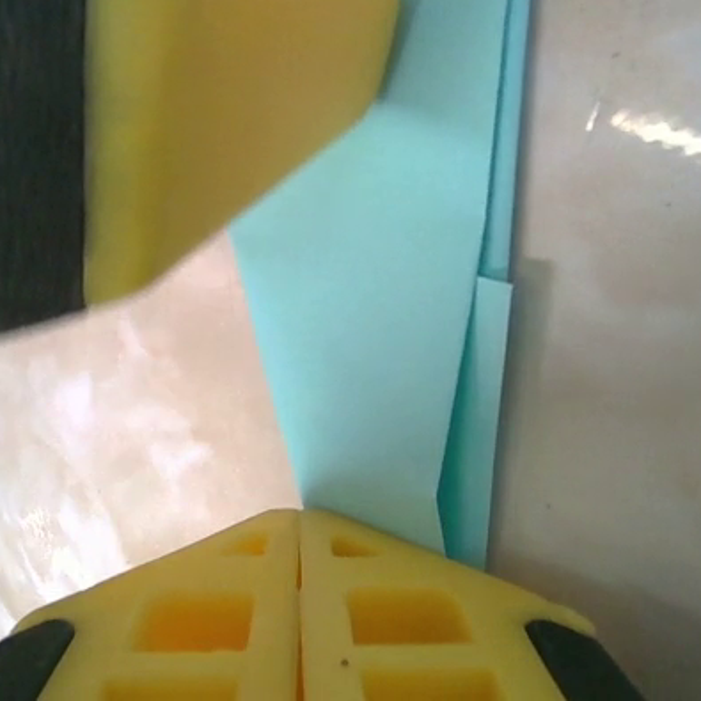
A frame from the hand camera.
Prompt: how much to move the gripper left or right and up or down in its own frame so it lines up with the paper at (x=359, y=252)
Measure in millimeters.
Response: 6 millimeters to the right, then 40 millimeters up

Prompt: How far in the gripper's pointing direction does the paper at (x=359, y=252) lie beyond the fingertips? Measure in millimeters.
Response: 5 millimeters

